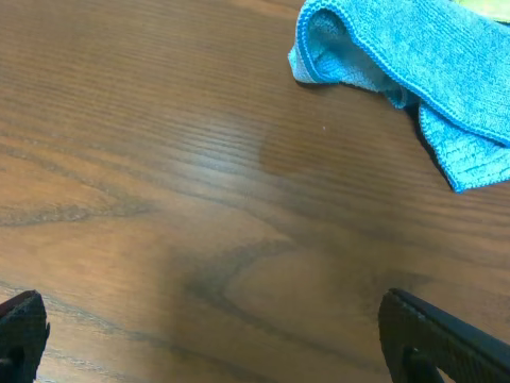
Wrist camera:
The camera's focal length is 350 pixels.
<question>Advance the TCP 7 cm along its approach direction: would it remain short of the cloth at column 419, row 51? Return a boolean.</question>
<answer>true</answer>
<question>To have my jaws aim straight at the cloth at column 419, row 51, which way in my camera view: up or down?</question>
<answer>up</answer>
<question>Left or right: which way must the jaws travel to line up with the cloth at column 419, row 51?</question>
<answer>right</answer>
